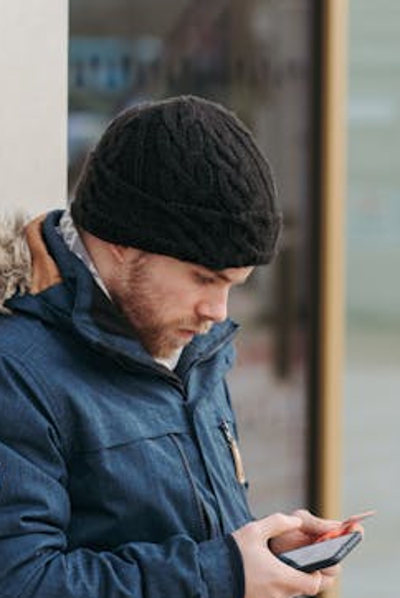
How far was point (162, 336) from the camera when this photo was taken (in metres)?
3.81

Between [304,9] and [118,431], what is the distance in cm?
290

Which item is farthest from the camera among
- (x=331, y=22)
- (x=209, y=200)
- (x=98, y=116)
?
(x=331, y=22)

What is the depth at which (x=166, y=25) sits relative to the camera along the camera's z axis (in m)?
5.78

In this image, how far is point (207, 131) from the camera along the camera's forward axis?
3.63 metres

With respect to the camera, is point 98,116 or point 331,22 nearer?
point 98,116

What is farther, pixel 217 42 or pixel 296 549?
pixel 217 42

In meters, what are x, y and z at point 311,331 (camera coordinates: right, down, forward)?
(0.24, 0.07, 6.61)

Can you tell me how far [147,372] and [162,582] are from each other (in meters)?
0.35

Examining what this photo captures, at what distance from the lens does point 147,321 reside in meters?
3.79

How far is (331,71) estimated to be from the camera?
21.4ft

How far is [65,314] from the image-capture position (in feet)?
12.3

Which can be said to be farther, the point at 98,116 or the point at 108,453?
the point at 98,116

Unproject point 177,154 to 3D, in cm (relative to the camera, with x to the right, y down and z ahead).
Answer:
(-3, -17, 361)

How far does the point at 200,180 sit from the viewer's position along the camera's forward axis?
3593 mm

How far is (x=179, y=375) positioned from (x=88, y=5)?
1.70 metres

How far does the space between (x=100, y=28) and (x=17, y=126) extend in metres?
1.28

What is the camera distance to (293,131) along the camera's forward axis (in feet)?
21.2

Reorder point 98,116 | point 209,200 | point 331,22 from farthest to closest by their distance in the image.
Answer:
point 331,22 → point 98,116 → point 209,200

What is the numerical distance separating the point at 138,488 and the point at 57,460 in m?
0.13

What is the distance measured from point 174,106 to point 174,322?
0.28 meters

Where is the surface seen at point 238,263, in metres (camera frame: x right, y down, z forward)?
(0.05, -0.04, 3.65)

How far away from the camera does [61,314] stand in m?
3.75
